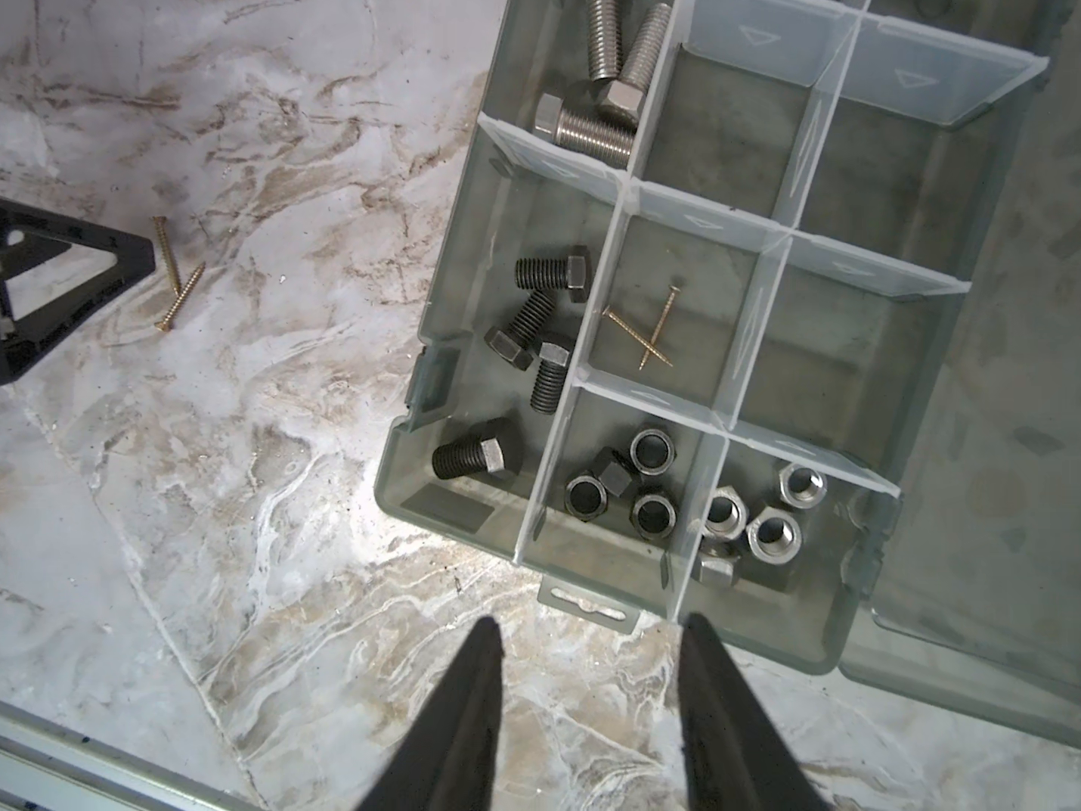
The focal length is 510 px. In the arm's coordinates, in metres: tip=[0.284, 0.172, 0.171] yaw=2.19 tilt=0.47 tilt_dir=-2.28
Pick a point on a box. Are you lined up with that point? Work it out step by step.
Box: at (819, 650)
Spot straight below the gripper: (622, 470)
Error right in the picture ~ 0.080 m
Error up in the picture ~ -0.065 m
Picture right, in the arm's axes = (cos(yaw), sin(yaw)) = (cos(2.19), sin(2.19)) = (-0.580, 0.814)
Picture up, in the arm's axes = (-sin(yaw), cos(yaw)) = (-0.814, -0.580)
Move = error right * picture right + error up * picture up = 0.080 * (-0.580, 0.814) + (-0.065) * (-0.814, -0.580) = (0.007, 0.103) m
Target = tip + move = (0.284, 0.172) + (0.007, 0.103) = (0.291, 0.275) m
Distance to move = sqrt(0.007**2 + 0.103**2) = 0.103 m
Lined up (within 0.02 m)? 0.103 >= 0.02, so no
